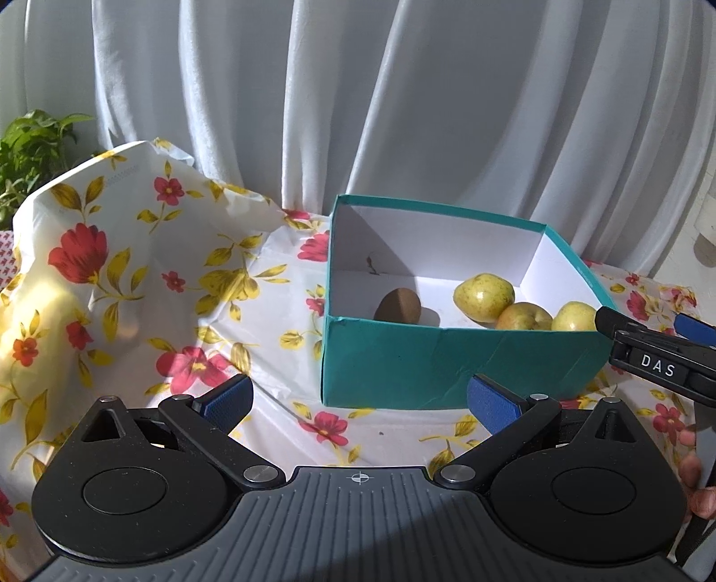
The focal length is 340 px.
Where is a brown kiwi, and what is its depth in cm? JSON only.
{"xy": [398, 305], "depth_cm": 34.0}
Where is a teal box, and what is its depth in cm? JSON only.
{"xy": [386, 243], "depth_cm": 41.4}
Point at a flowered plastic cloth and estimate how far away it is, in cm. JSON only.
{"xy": [160, 280], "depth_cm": 33.6}
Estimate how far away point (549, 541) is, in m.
0.04
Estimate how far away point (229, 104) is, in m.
0.42
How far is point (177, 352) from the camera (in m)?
0.30
